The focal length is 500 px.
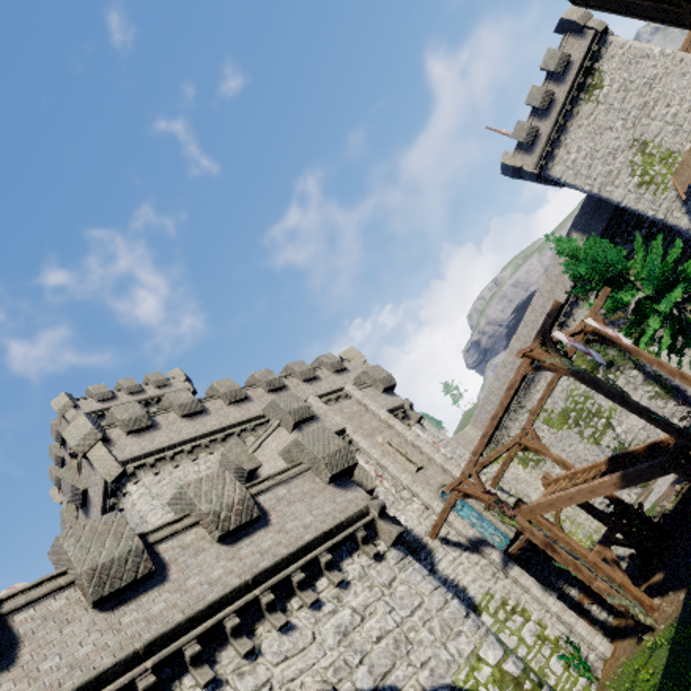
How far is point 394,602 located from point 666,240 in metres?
36.3

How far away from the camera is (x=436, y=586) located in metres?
14.1

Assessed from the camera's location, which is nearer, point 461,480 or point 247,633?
point 247,633

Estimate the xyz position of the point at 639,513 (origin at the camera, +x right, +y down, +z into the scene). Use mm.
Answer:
(12364, 7117, 20366)

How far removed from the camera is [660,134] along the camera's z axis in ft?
112

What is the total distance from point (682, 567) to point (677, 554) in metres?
1.13

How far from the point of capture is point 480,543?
21.0 metres

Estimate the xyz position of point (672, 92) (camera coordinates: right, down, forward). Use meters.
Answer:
(21.91, -16.84, 33.24)

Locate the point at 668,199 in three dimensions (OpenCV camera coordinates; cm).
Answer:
(2241, -1006, 3428)

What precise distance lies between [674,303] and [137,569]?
22.3 meters

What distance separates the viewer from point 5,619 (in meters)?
9.96

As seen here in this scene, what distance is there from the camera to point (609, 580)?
16.4 metres

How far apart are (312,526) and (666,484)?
28163mm

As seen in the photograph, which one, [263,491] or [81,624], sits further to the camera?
[263,491]

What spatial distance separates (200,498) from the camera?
1317 cm

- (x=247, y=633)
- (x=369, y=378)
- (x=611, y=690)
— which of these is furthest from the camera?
(x=369, y=378)

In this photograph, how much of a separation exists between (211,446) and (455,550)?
45.1 feet

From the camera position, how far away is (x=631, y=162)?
35430 mm

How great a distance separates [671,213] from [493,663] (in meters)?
33.6

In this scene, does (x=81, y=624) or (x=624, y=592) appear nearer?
(x=81, y=624)

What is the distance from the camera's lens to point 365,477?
19139 mm

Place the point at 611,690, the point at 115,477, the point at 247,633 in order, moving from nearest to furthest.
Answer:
the point at 247,633
the point at 611,690
the point at 115,477

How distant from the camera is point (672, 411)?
38555 mm
